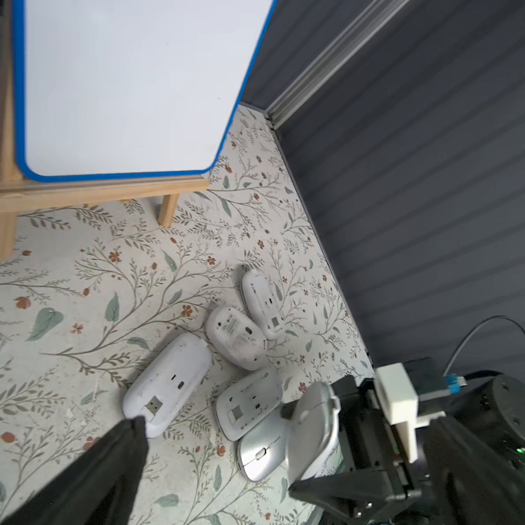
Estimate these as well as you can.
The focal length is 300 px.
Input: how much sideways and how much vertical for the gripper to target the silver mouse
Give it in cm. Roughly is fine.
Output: 2 centimetres to the left; 28 centimetres down
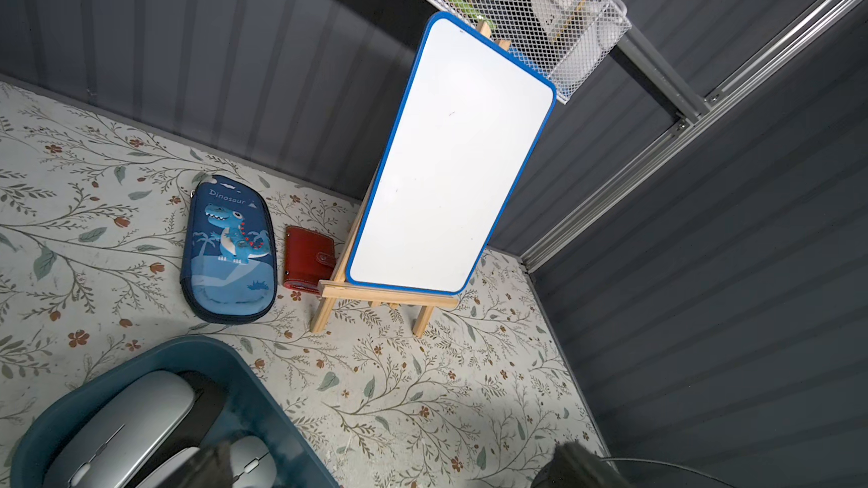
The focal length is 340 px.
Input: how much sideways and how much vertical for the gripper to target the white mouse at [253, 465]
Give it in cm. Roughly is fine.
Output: 13 centimetres to the left; 22 centimetres down
